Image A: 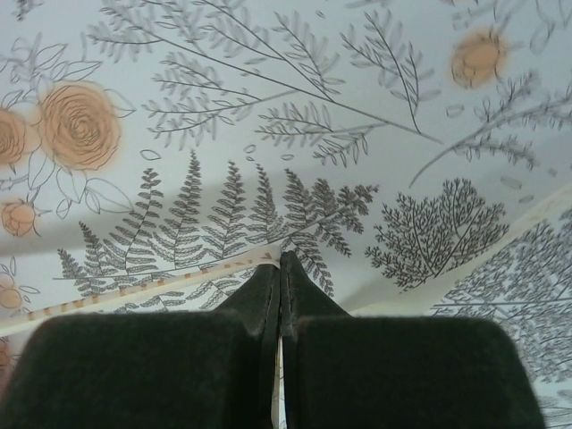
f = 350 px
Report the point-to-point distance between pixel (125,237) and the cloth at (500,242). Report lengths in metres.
0.172m.
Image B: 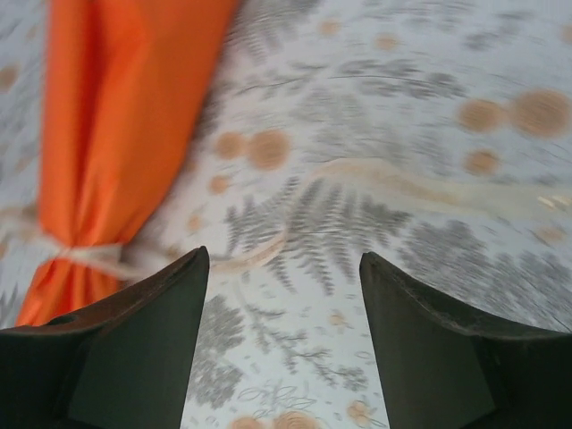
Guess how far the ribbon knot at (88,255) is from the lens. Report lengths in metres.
0.304m.
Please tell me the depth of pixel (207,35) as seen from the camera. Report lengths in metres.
0.331m.
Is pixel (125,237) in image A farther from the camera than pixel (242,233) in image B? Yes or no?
No.
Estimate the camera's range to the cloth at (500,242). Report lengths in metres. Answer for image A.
0.151m.
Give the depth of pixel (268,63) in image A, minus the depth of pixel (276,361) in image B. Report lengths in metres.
-0.131m.
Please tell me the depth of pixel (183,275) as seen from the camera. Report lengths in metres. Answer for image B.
0.114m.
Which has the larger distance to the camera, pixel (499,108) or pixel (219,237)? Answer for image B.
Pixel (219,237).
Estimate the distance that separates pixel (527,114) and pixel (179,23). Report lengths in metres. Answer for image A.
0.149m.
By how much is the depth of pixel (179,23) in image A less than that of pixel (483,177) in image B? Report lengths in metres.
0.113m.
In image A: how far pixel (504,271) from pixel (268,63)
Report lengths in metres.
0.136m.
